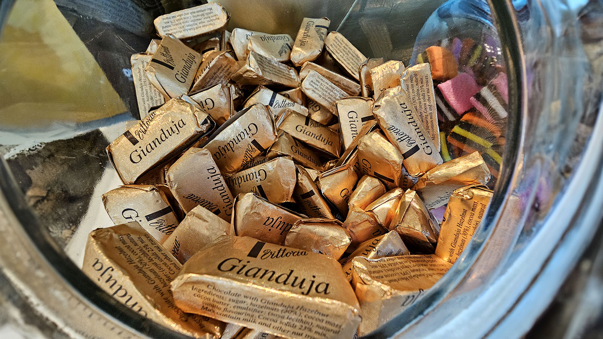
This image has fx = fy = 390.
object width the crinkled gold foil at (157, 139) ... 16 mm
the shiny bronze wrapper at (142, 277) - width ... 15 mm
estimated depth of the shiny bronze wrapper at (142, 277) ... 85 mm
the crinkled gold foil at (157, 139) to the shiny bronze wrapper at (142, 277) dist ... 62 mm
